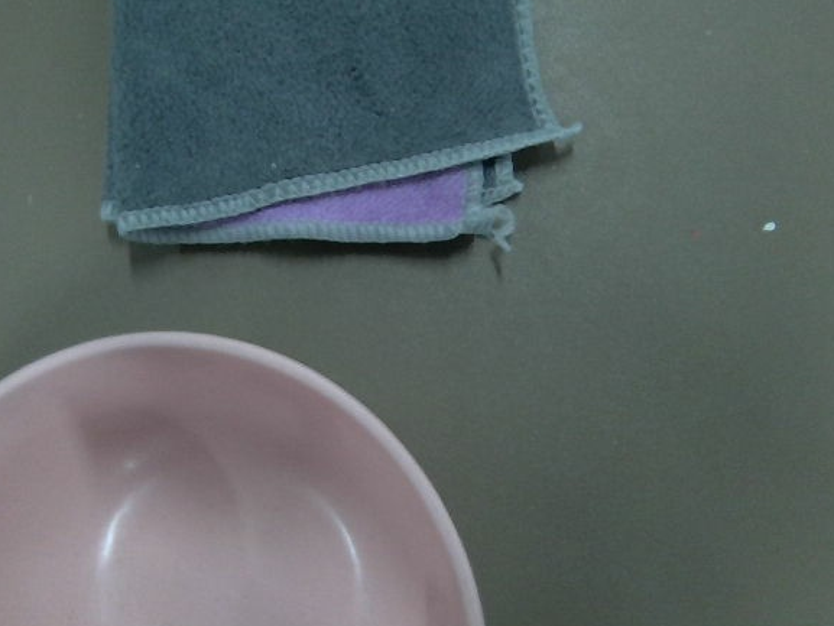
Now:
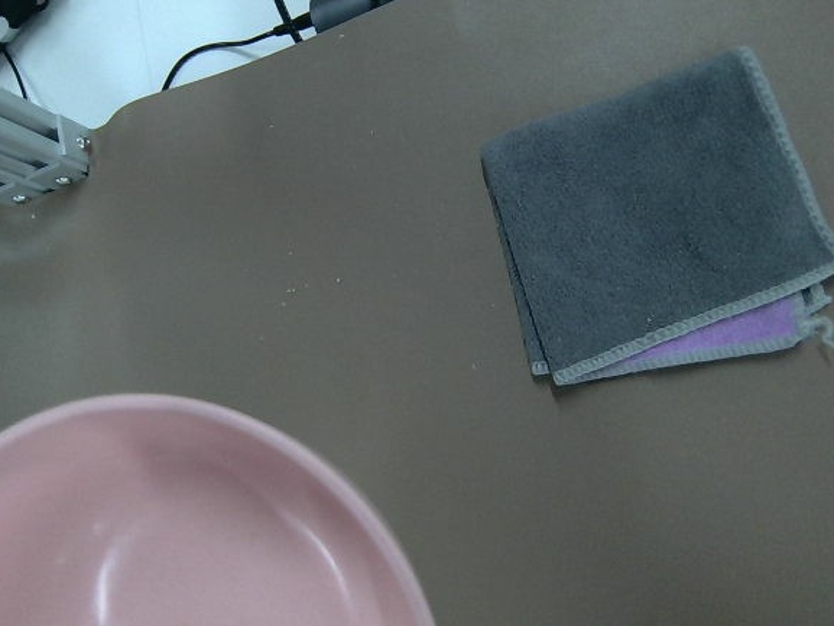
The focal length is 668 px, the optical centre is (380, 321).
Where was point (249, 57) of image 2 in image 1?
out of view
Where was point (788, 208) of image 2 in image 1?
[493, 46]
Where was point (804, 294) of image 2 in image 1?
[485, 168]
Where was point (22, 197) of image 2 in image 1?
out of view
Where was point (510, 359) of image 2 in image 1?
[82, 196]
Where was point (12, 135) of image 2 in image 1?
out of view
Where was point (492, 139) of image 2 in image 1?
out of view
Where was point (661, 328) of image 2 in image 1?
[286, 181]
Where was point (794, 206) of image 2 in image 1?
[501, 44]
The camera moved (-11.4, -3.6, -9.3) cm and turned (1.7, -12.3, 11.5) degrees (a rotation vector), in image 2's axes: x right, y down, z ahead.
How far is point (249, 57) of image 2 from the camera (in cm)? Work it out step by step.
In image 1: out of view, so can't triangulate
Estimated depth ≈ 50.3 cm
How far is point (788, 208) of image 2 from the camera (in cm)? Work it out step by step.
In image 1: (493, 46)
Lens distortion: small
With the camera's turn undone = (493, 46) rotated by (-1.7, 12.3, -11.5) degrees = (586, 23)
Disparity in x = 586 − 788 = -202 px
Pixels from centre = 586 − 380 = 206 px
Depth = (focal length × move right − pixels from centre × move ahead) ÷ disparity = (668 × (-11.4) − 206 × (-9.3)) ÷ (-202) = (-7615.2 − (-1915.8)) ÷ (-202) = -5699.4 ÷ (-202) = 28.2 cm
